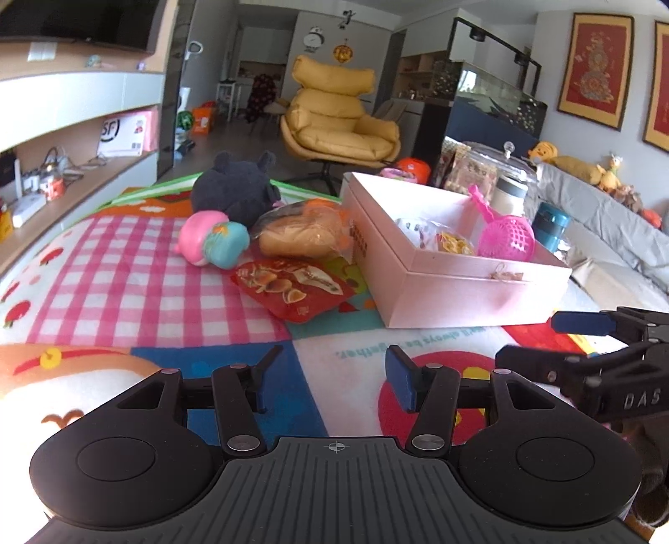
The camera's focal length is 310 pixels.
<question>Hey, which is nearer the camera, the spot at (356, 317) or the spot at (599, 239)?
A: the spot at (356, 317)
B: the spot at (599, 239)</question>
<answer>A</answer>
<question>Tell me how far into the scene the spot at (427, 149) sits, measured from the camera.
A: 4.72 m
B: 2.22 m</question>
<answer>B</answer>
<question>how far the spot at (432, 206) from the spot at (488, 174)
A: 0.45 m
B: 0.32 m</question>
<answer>A</answer>
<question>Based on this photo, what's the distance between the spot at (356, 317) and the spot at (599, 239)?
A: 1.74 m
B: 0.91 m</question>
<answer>A</answer>
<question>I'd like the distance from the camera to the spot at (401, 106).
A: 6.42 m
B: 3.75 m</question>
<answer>B</answer>
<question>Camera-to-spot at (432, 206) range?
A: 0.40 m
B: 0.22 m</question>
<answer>A</answer>
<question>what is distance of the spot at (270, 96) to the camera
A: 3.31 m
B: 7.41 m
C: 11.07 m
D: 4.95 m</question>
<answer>A</answer>
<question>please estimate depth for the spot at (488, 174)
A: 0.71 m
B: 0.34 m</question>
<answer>A</answer>
